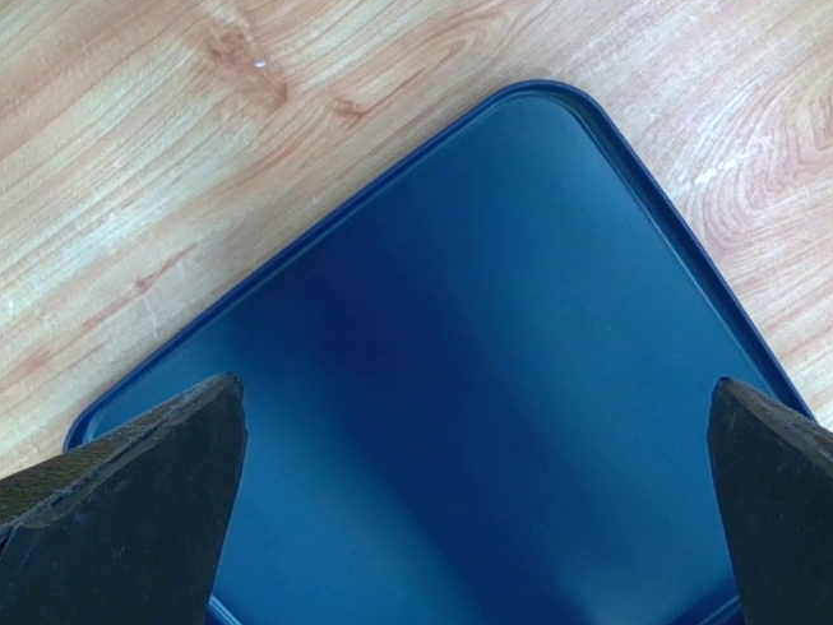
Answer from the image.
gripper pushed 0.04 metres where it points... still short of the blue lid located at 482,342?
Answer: Yes.
